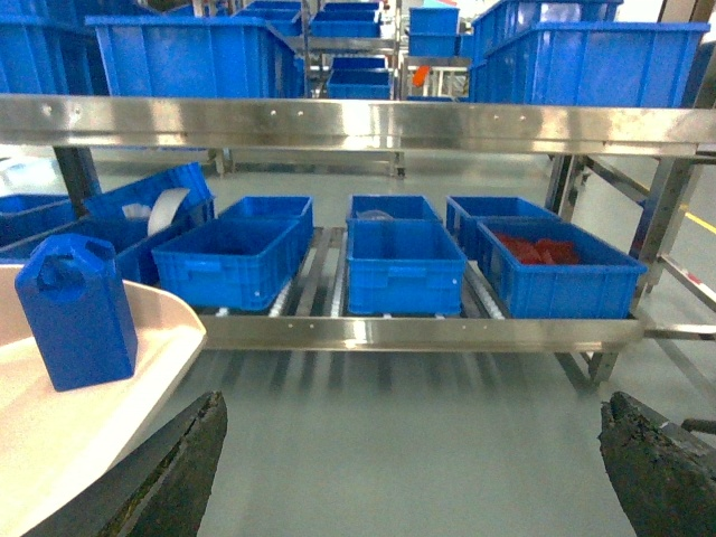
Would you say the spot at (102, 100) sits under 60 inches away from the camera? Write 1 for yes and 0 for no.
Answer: 1
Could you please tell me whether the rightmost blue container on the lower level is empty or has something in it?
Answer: It has something reddish in it.
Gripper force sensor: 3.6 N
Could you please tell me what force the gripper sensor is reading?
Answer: The gripper force sensor is reading 3.6 N.
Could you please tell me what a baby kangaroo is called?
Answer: A joey
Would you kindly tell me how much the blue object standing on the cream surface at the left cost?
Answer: I'm sorry, but I can't tell its price from the photo.
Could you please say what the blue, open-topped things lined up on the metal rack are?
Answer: Plastic crates
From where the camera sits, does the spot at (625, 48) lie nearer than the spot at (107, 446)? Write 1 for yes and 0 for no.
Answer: 0
